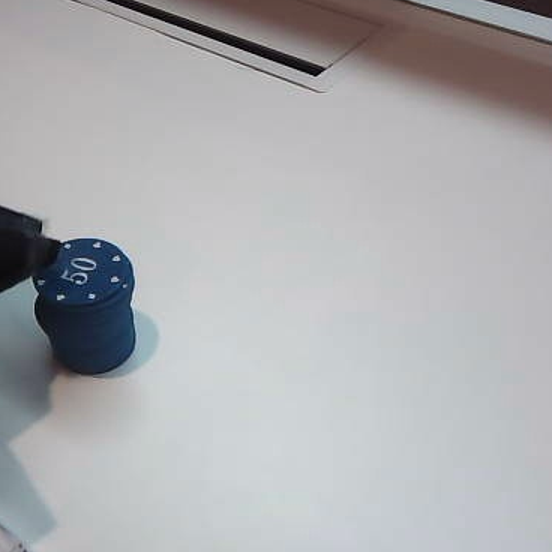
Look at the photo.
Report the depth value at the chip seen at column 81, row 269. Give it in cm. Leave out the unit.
27.9
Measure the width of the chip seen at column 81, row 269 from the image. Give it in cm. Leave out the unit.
4.0
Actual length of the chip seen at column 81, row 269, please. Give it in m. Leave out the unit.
0.060
